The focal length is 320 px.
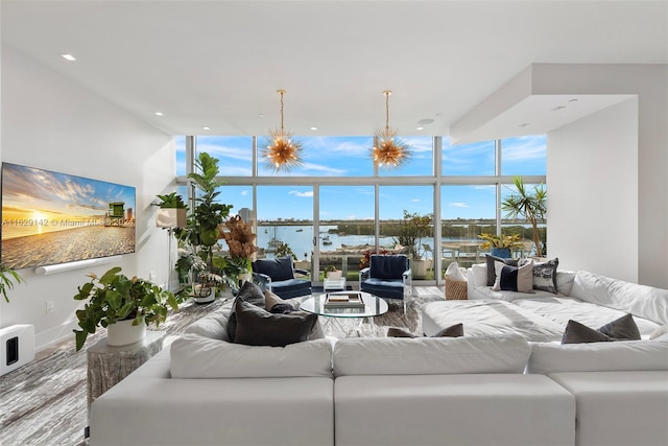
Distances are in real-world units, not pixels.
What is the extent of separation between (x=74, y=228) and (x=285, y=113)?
9.66 ft

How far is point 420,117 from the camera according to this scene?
4.77 meters

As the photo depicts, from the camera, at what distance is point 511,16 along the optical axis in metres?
2.49

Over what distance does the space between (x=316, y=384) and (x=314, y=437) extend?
19 cm

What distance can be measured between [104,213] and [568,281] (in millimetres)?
5977

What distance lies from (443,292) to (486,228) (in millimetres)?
1709

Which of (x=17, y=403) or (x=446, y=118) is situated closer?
(x=17, y=403)

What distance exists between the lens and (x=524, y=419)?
1.31m

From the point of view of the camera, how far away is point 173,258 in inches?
239

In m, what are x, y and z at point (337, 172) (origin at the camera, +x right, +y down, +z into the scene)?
(0.07, -1.02, 6.55)

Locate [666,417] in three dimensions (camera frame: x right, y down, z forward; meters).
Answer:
(1.34, 0.78, 1.29)

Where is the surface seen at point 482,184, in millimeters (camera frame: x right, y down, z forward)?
(3020, -784, 6516)

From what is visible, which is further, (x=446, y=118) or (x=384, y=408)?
(x=446, y=118)

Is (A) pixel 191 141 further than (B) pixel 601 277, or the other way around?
(A) pixel 191 141

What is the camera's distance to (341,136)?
6207mm

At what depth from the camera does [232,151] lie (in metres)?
6.53

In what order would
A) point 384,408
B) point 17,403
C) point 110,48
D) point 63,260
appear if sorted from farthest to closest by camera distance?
point 63,260
point 110,48
point 17,403
point 384,408

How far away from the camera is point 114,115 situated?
4.35m

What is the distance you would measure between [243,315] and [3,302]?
2762mm

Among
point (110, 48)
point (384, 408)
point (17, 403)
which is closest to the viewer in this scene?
point (384, 408)

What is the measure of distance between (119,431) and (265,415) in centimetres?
60

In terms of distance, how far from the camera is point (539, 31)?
2709 mm

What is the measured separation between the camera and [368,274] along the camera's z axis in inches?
213
